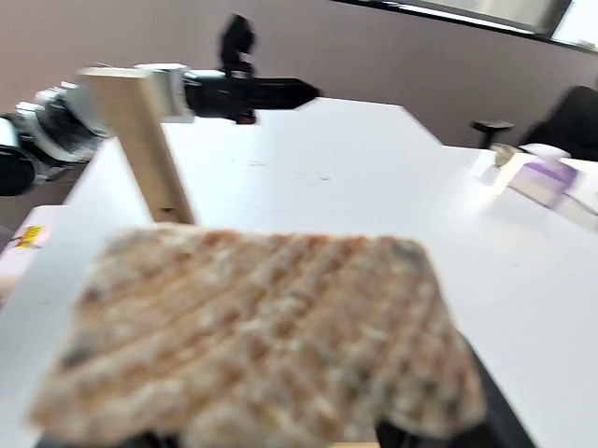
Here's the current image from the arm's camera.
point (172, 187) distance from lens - 22.1 cm.
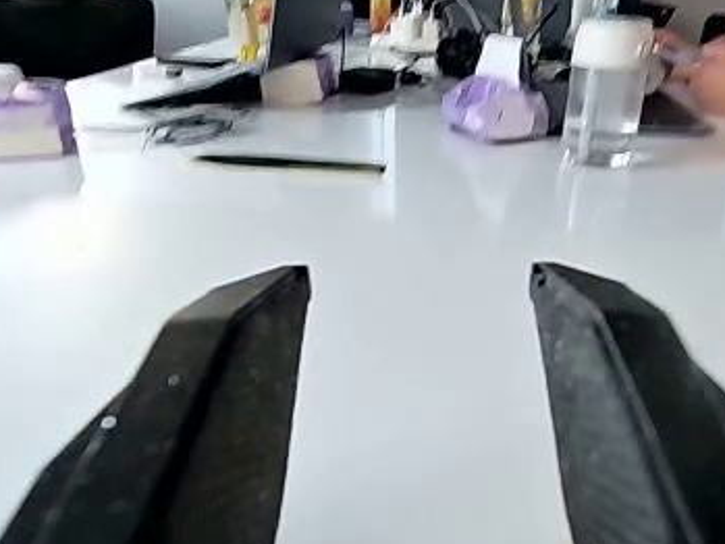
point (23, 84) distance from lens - 74.6 cm.
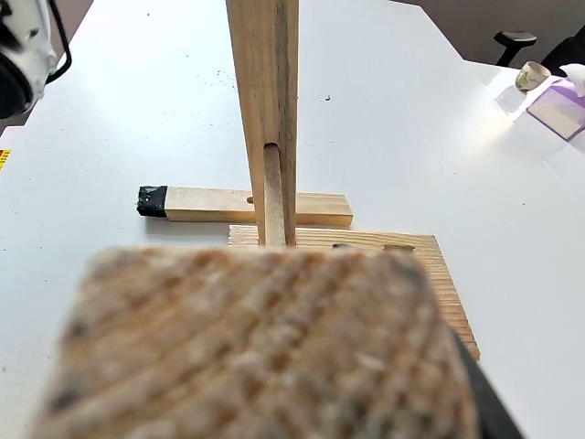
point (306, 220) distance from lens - 31.7 cm.
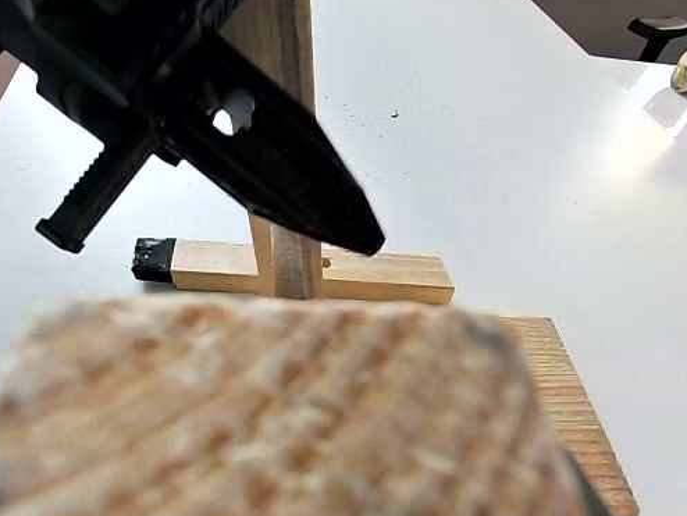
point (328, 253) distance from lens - 32.6 cm.
